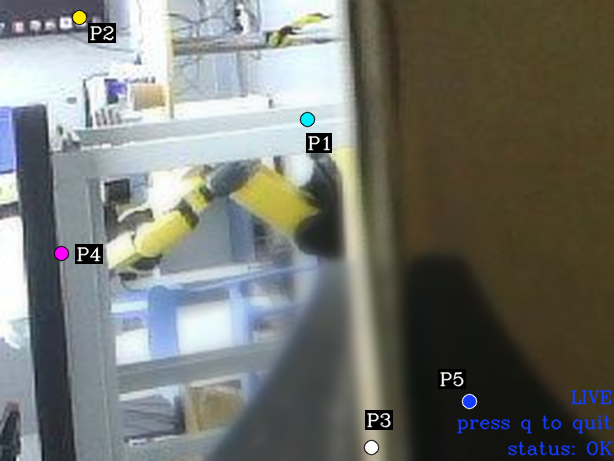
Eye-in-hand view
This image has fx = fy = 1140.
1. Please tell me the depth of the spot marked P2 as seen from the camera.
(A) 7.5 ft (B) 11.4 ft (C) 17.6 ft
(C)
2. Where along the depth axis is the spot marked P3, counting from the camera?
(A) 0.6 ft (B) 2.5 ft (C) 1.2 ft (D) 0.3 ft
(D)
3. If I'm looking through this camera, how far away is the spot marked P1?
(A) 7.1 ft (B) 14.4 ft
(A)
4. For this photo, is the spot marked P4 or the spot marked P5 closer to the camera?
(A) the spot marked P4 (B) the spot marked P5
(B)
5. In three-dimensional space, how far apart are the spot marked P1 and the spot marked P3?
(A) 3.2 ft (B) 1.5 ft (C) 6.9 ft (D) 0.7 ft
(C)
